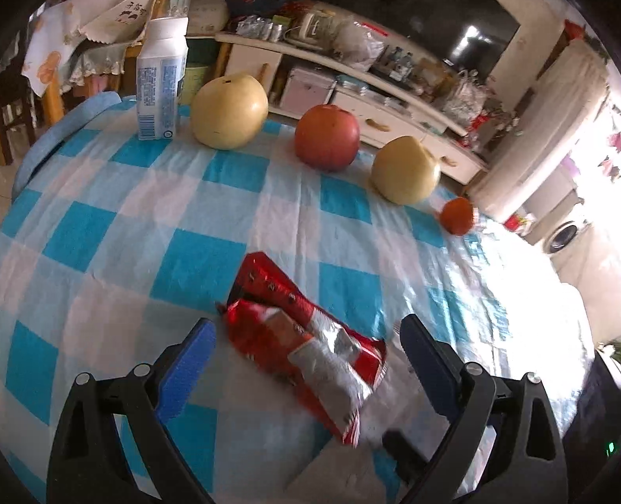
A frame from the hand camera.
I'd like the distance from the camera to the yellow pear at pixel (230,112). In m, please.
~0.181 m
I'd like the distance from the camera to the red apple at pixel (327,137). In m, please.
~0.220 m
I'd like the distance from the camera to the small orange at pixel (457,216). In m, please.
~0.270 m
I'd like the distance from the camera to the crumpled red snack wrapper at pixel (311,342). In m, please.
~0.117 m
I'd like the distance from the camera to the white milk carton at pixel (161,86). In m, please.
~0.151 m
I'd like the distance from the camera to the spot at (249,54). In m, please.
~0.814 m
